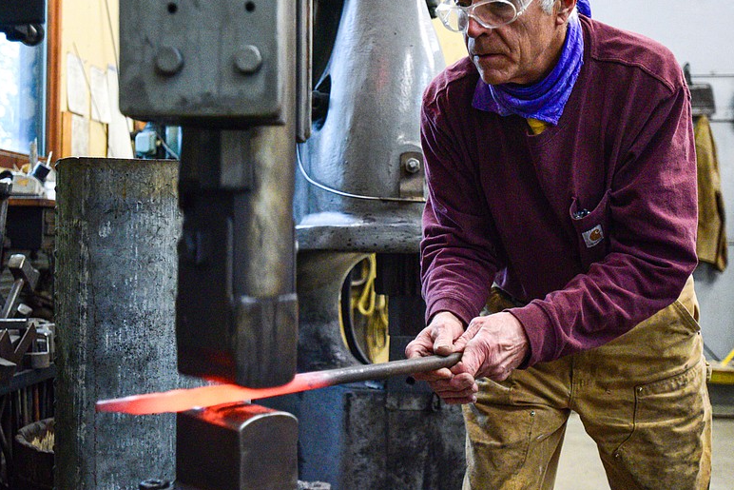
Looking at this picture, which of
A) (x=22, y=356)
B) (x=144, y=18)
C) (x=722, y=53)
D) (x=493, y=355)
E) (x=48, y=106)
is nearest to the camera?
(x=144, y=18)

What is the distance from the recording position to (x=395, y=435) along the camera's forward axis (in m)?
2.34

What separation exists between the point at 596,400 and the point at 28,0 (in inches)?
48.8

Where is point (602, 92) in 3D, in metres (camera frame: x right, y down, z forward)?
(0.42, -0.27, 1.55)

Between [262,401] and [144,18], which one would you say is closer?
[144,18]

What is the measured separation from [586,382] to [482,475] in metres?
0.26

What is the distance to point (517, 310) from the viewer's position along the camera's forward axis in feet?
4.78

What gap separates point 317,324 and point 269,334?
1687 millimetres

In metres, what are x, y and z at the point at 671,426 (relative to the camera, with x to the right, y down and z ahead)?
(0.56, 0.34, 1.65)

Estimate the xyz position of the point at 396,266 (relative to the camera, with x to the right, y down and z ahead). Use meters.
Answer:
(0.08, 0.06, 2.29)

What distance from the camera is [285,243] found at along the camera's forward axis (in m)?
0.83

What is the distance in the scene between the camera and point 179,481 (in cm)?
94

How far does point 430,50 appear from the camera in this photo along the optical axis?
2293mm

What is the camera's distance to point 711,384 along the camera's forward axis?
535 centimetres

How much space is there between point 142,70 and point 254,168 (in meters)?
0.14

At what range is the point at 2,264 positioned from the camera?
10.0ft

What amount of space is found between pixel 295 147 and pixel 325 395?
64.3 inches

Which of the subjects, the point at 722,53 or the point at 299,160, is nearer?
the point at 299,160

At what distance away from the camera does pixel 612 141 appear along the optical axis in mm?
1543

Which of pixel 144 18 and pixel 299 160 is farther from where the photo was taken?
pixel 299 160

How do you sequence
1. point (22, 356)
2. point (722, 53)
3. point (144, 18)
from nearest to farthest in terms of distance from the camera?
point (144, 18) → point (22, 356) → point (722, 53)

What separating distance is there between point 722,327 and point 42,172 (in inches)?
156

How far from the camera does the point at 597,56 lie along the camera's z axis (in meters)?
1.57
